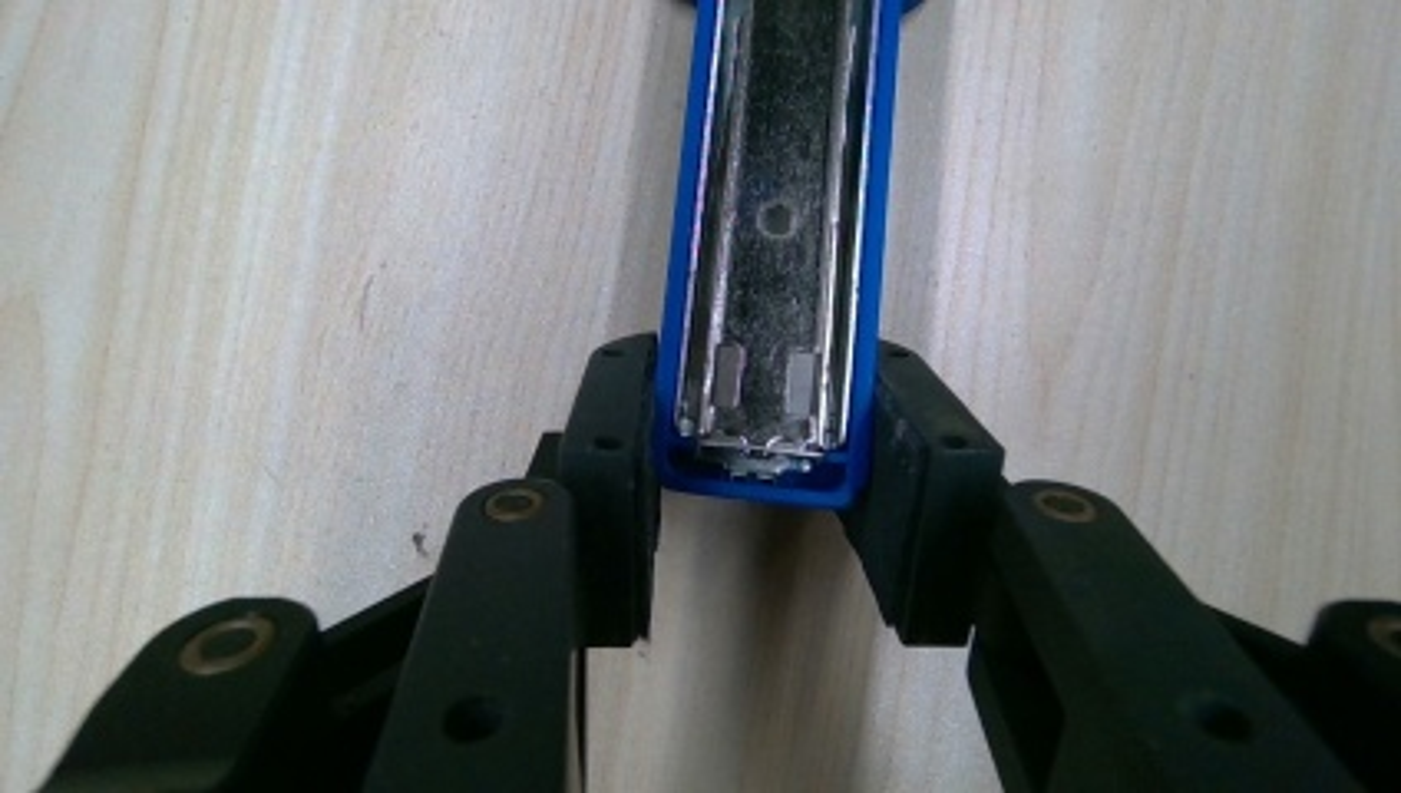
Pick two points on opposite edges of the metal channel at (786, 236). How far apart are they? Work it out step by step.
Real span: about 2.1 cm
Opposite edges: (691, 228), (856, 242)
Apparent span = sqrt((856 - 691)^2 + (242 - 228)^2) = 166 px
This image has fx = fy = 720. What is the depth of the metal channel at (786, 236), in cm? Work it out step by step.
Distance = focal length * real span / apparent span = 720 * 2.1 / 166 = 9.1 cm
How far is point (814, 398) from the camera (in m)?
0.089
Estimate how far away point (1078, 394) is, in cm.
11.5
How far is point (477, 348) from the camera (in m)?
0.118
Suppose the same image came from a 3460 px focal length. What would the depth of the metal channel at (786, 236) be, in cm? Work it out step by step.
Distance = focal length * real span / apparent span = 3460 * 2.1 / 166 = 43.8 cm
